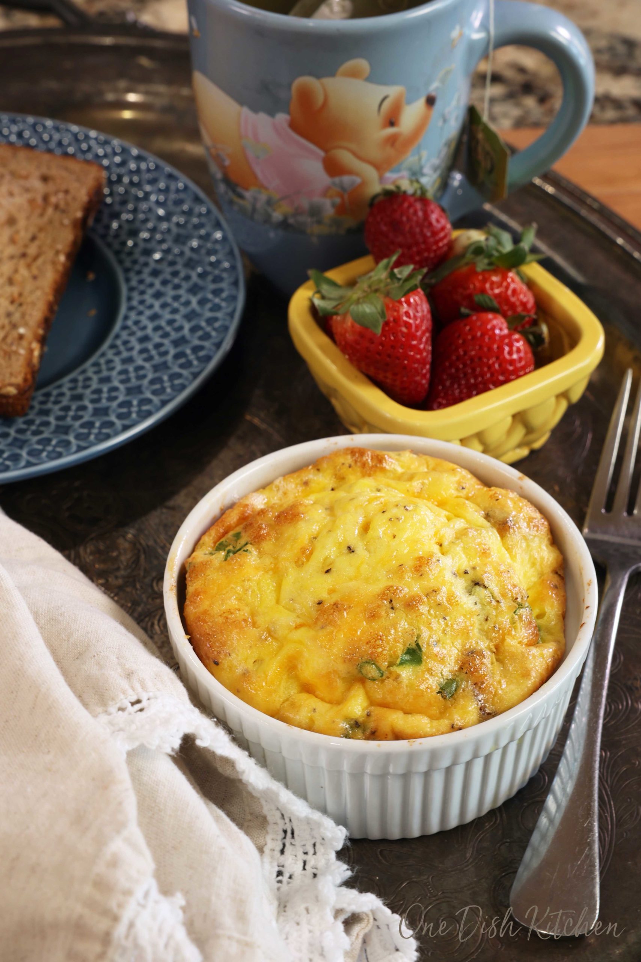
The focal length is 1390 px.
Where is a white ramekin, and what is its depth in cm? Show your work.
Position in the image: (399, 765)
Edge pixels: (207, 495), (514, 792)
Size in pixels = √((514 − 207)² + (792 − 495)²) = 427 px
True size ≈ 10.0 cm
Depth = focal length × true size / size in pixels = 1390 × 10.0 / 427 = 32.6 cm
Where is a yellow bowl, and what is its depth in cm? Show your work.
Position in the image: (483, 413)
Edge pixels: (309, 369), (586, 381)
Size in pixels = √((586 − 309)² + (381 − 369)²) = 277 px
True size ≈ 7.8 cm
Depth = focal length × true size / size in pixels = 1390 × 7.8 / 277 = 39.1 cm
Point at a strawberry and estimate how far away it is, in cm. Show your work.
Position in the image: (382, 327)
Edge pixels: (319, 271), (425, 394)
Size in pixels = √((425 − 319)² + (394 − 271)²) = 162 px
True size ≈ 4.4 cm
Depth = focal length × true size / size in pixels = 1390 × 4.4 / 162 = 37.8 cm
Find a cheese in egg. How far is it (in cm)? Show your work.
Position in the image: (378, 598)
Edge pixels: (187, 595), (562, 600)
Size in pixels = √((562 − 187)² + (600 − 595)²) = 375 px
True size ≈ 9.0 cm
Depth = focal length × true size / size in pixels = 1390 × 9.0 / 375 = 33.4 cm
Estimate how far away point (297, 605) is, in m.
0.33
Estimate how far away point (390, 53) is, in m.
0.38
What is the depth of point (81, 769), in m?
0.30
